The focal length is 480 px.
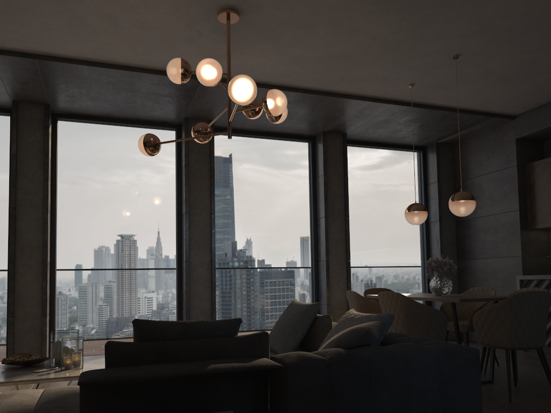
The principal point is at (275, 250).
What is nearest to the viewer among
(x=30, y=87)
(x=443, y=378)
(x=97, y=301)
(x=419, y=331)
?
(x=443, y=378)

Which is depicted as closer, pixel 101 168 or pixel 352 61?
pixel 352 61

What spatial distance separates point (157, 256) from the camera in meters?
6.02

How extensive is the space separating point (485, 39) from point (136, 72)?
3.26 m

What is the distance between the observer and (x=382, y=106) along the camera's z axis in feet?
18.6

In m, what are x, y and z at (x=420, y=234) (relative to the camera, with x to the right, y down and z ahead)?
(2.26, -0.25, 7.41)

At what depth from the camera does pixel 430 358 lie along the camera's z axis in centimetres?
240

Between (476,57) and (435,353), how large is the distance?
3.39 meters

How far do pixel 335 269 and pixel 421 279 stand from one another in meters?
1.64

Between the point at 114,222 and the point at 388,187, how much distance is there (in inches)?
158

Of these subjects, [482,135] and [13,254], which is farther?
[482,135]

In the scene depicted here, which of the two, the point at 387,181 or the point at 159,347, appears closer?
the point at 159,347

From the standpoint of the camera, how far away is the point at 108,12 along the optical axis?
369 centimetres

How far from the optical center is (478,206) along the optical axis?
22.5 ft

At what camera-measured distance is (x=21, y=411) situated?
7.16ft

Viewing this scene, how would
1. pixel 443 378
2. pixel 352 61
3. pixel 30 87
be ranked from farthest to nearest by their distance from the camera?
pixel 30 87, pixel 352 61, pixel 443 378

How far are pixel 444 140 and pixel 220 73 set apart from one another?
15.9 ft

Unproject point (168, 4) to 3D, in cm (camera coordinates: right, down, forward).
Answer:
(-81, -186, 360)

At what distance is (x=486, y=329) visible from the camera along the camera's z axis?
3.78m

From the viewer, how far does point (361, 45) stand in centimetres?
430

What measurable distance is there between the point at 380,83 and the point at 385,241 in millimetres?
2688

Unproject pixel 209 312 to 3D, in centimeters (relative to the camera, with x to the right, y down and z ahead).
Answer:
(-82, 78, 593)

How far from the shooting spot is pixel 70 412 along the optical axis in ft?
7.15
